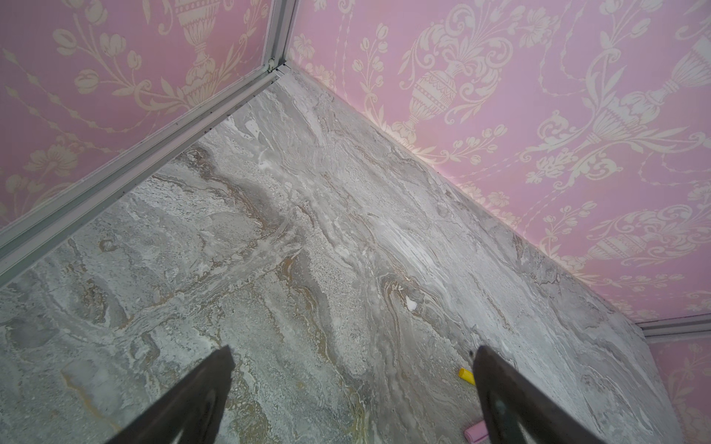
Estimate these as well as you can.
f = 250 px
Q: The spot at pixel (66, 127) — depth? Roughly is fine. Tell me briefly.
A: Around 26 centimetres.
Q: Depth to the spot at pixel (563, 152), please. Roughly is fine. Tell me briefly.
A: Maybe 49 centimetres.
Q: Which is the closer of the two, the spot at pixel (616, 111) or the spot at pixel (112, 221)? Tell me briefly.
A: The spot at pixel (112, 221) sits closer.
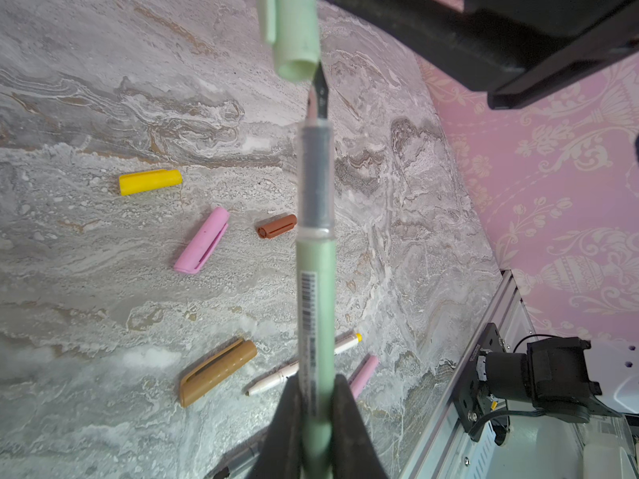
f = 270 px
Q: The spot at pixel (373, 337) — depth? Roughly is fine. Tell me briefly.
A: Around 31 centimetres.
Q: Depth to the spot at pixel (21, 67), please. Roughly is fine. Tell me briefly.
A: Maybe 17 centimetres.
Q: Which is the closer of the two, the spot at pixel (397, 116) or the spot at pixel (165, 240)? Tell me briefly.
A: The spot at pixel (165, 240) sits closer.
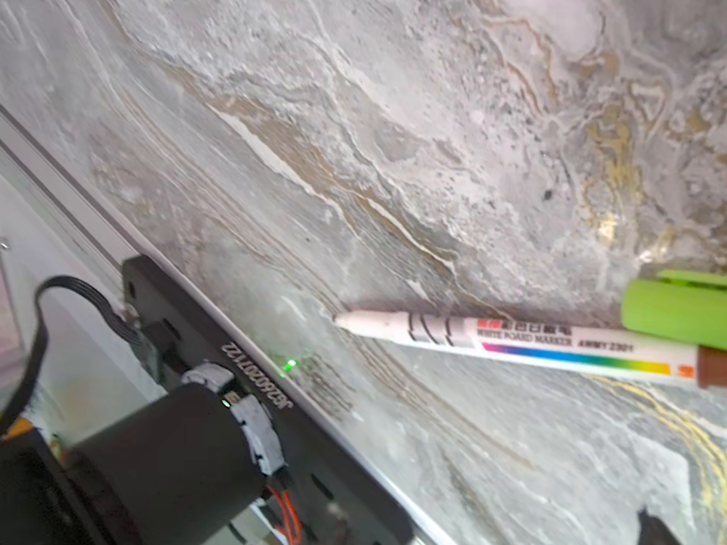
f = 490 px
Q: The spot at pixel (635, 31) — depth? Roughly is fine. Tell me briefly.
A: Around 9 centimetres.
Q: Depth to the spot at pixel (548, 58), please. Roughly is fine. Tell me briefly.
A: Maybe 10 centimetres.
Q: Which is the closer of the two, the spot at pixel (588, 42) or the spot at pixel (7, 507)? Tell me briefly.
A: The spot at pixel (588, 42) sits closer.
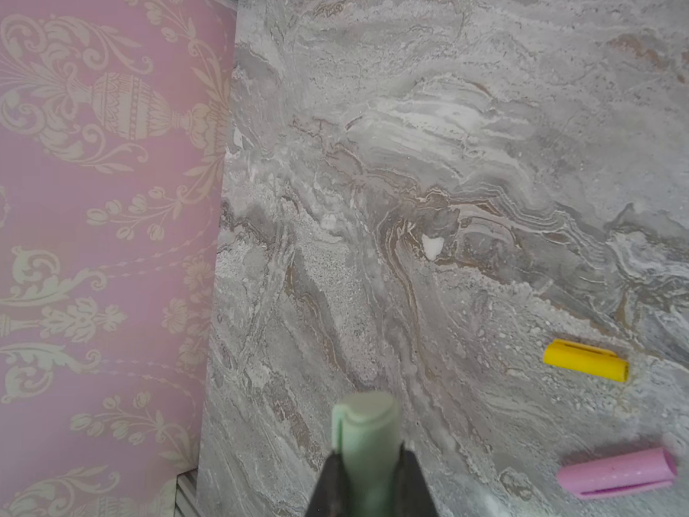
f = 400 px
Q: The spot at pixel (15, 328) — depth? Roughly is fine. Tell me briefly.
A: Around 51 centimetres.
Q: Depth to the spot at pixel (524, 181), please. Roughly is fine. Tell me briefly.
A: Maybe 25 centimetres.
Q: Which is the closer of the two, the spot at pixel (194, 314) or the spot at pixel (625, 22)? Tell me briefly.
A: The spot at pixel (625, 22) sits closer.
